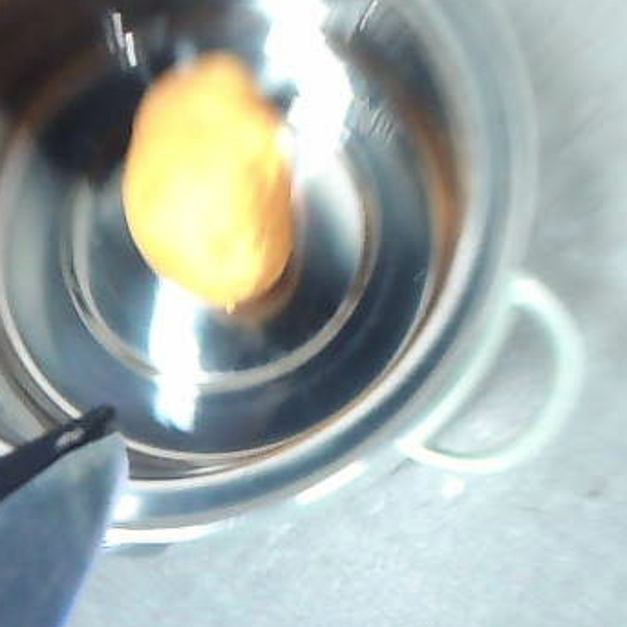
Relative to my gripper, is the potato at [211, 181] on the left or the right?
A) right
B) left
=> B
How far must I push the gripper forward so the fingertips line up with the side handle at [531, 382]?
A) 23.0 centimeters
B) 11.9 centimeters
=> A
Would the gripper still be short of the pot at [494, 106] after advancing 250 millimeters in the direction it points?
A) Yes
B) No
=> B
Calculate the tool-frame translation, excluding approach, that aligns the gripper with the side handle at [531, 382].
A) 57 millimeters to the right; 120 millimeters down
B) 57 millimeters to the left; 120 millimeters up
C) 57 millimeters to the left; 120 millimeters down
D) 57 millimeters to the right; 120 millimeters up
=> A
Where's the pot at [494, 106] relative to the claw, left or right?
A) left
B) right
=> B
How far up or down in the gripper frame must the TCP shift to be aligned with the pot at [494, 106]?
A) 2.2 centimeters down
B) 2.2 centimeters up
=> B
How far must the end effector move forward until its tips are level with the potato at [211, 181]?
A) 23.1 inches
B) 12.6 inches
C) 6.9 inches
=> C
